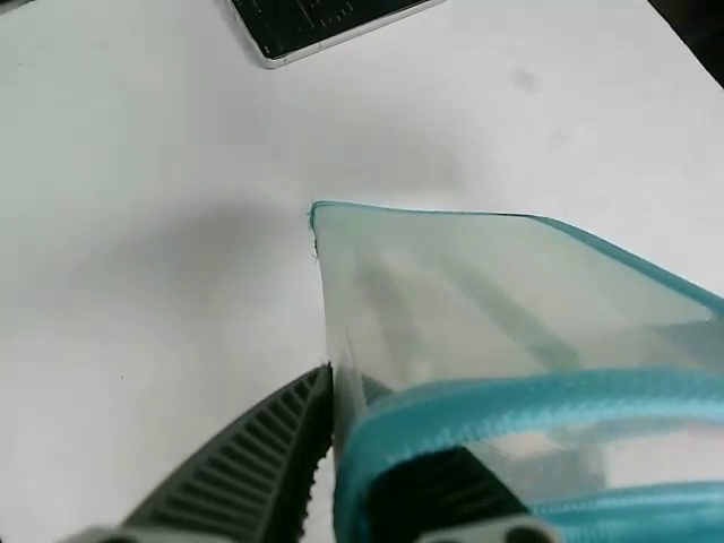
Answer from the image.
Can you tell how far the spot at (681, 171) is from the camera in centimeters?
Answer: around 39.6cm
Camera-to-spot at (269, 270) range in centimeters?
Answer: around 33.7cm
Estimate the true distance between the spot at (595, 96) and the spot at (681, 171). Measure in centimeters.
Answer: around 8.8cm
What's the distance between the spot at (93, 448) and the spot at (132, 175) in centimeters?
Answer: around 17.2cm
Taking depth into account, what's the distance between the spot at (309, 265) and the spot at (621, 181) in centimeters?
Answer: around 24.5cm
